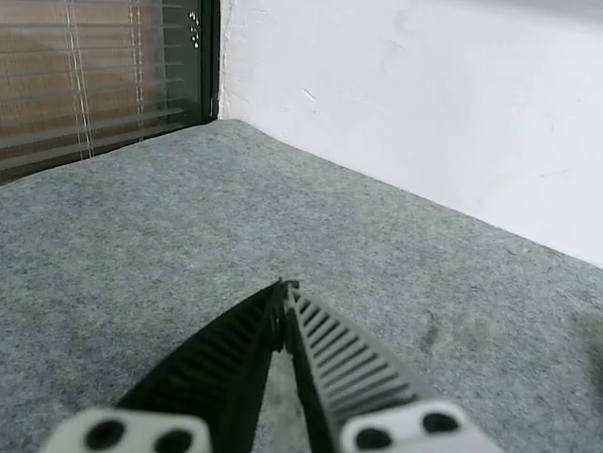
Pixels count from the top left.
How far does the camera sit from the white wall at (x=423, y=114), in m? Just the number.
0.428

